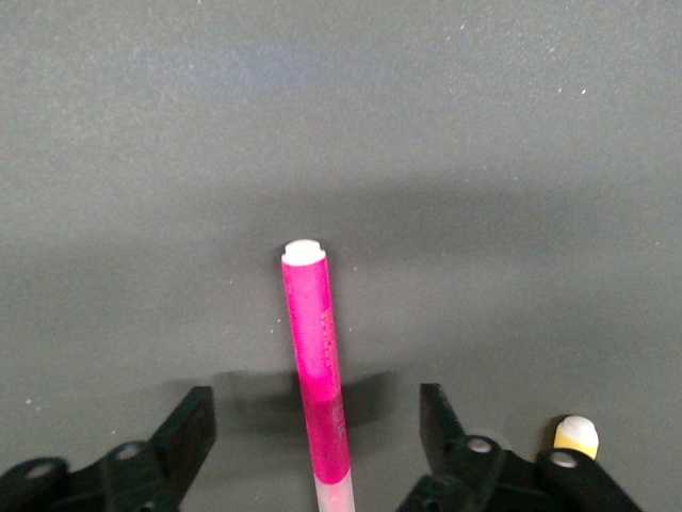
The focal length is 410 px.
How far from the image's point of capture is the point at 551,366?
0.173 m

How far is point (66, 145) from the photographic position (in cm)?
13.7

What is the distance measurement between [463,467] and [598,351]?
4.24 inches

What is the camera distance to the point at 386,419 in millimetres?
174

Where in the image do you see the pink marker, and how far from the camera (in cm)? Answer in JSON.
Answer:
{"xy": [317, 353], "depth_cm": 15.1}

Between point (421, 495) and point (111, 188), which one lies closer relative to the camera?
point (421, 495)

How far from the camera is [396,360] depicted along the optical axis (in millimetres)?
167

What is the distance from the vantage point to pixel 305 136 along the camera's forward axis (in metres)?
0.143

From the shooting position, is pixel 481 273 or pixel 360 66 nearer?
pixel 360 66

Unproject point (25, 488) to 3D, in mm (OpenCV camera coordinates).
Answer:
(-73, 52, 94)

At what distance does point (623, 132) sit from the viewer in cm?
15.0

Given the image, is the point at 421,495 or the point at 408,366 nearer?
the point at 421,495

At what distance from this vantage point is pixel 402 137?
0.145m

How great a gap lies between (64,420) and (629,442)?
0.243 metres

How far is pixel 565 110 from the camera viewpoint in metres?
0.147

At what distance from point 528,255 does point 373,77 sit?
0.088m

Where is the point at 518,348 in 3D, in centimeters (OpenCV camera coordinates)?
(7.2, 3.6, 17.0)

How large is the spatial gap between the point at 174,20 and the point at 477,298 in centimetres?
14.4
